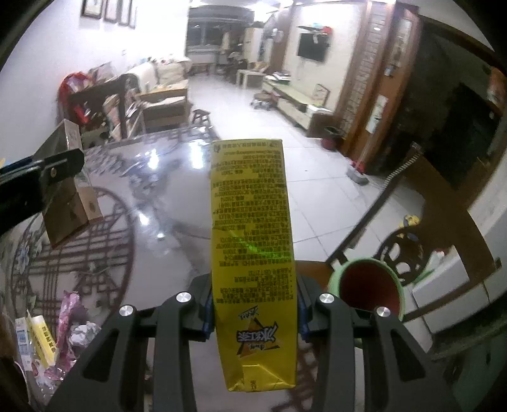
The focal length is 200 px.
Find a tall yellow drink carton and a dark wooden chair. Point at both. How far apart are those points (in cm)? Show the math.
Tall yellow drink carton: pixel (253, 241), depth ≈ 8.8 cm
Dark wooden chair: pixel (409, 250), depth ≈ 41.1 cm
Difference in the image plane ≈ 44.7 cm
Depth difference = 41.1 − 8.8 = 32.3 cm
Straight-line distance = √(difference in the image plane² + depth difference²) = √(44.7² + 32.3²) = 55.1 cm
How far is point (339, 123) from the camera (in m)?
2.254
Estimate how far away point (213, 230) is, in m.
0.089
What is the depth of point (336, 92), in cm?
218.3
